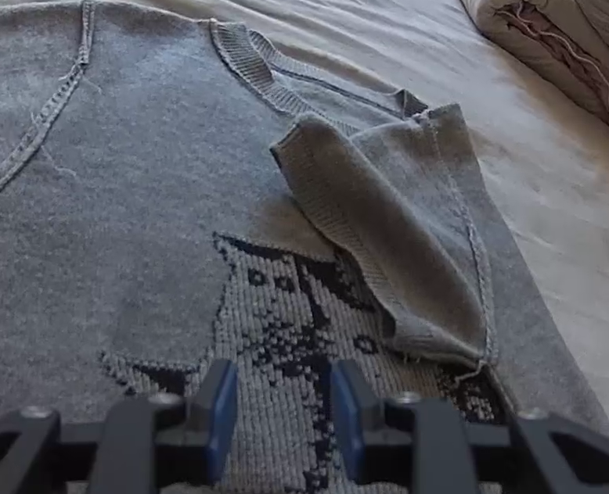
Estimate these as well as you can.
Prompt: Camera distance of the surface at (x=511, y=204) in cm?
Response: roughly 46.5 cm

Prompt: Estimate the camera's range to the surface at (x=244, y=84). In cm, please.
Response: roughly 36.4 cm

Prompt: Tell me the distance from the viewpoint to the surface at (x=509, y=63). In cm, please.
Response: roughly 72.6 cm

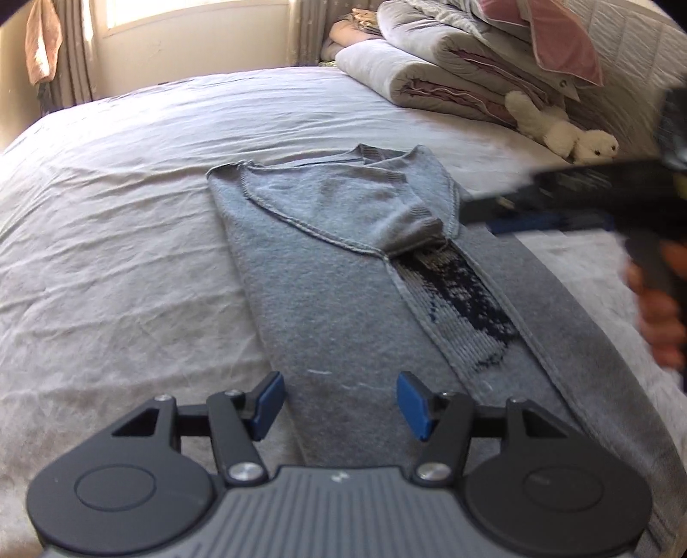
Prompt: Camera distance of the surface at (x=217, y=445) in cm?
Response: roughly 7.0 cm

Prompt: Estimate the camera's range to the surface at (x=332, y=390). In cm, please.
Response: roughly 16.8 cm

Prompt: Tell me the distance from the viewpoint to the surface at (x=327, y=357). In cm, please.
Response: roughly 18.1 cm

